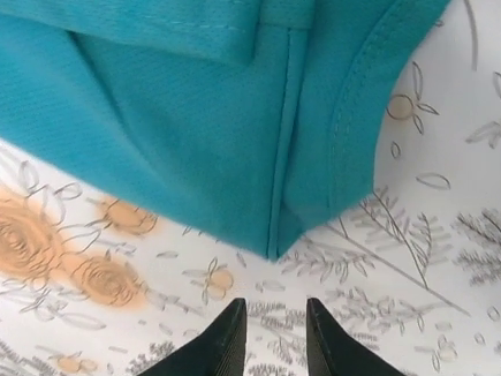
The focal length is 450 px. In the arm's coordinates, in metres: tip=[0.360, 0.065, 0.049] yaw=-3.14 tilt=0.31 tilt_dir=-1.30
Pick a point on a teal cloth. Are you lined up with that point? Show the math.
Teal cloth: at (213, 95)
Going straight down, the gripper lands at: (283, 249)
Error right in the picture ≈ -0.020 m
Error up in the picture ≈ 0.063 m
Picture right, in the arm's axes = (cos(yaw), sin(yaw)) = (cos(-3.14), sin(-3.14)) = (-1.000, -0.002)
Picture up, in the arm's axes = (-sin(yaw), cos(yaw)) = (0.002, -1.000)
Move = error right × picture right + error up × picture up = -0.020 × (-1.000, -0.002) + 0.063 × (0.002, -1.000) = (0.020, -0.063) m
Goal = tip + move = (0.360, 0.065) + (0.020, -0.063) = (0.380, 0.002) m
Distance to move = √(0.020² + (-0.063)²) = 0.066 m
Lined up (within 0.02 m)? 0.066 ≥ 0.02, so no
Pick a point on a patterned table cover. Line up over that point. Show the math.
Patterned table cover: at (479, 268)
Going straight down, the gripper lands at: (283, 249)
Error right in the picture ≈ 0.077 m
Error up in the picture ≈ -0.004 m
Picture right, in the arm's axes = (cos(yaw), sin(yaw)) = (cos(-3.14), sin(-3.14)) = (-1.000, -0.002)
Picture up, in the arm's axes = (-sin(yaw), cos(yaw)) = (0.002, -1.000)
Move = error right × picture right + error up × picture up = 0.077 × (-1.000, -0.002) + (-0.004) × (0.002, -1.000) = (-0.077, 0.004) m
Goal = tip + move = (0.360, 0.065) + (-0.077, 0.004) = (0.283, 0.069) m
Distance to move = √((-0.077)² + 0.004²) = 0.077 m
Lined up before the move (within 0.02 m)? 0.077 ≥ 0.02, so no
